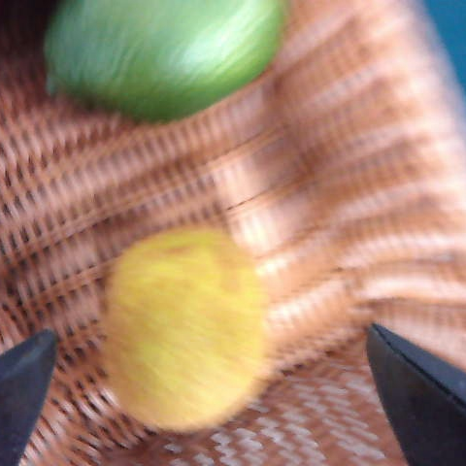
> Is the yellow fruit at <183, 329> sitting left or right of the fingertips?
1: left 2: right
1
> From the wrist camera view, how far is the green fruit at <157, 54> from the fingertips?
1: 39.5cm 2: 8.7cm 3: 23.9cm 4: 14.4cm
2
> how far do I still have to push forward to be even with the yellow fruit at <183, 329>
1.2cm
